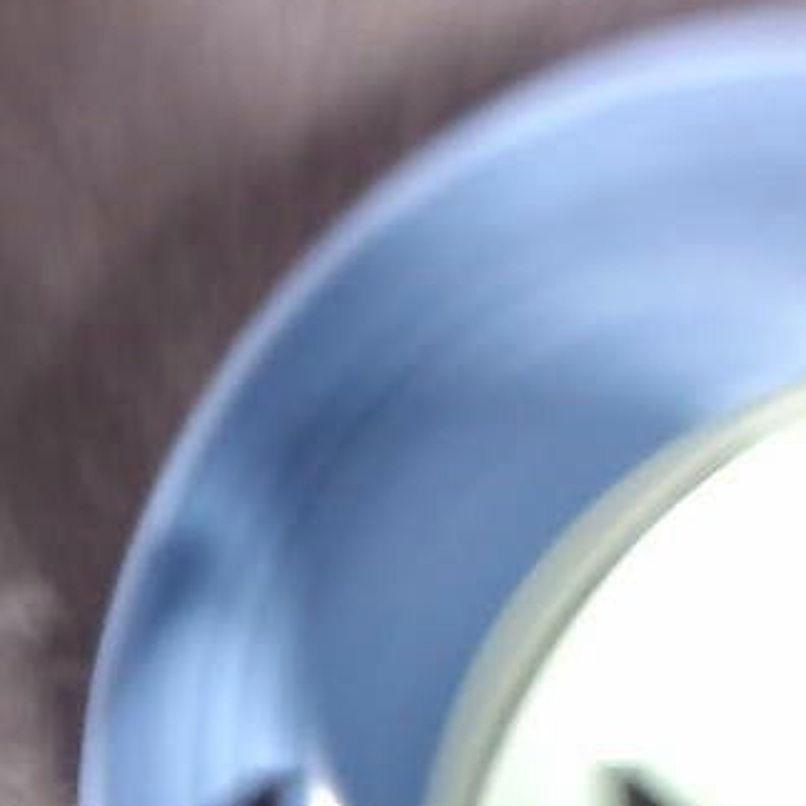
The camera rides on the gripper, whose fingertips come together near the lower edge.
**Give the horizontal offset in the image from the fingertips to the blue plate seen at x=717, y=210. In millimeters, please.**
Right by 37mm.

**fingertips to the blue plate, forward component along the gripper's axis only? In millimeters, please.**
About 66mm.

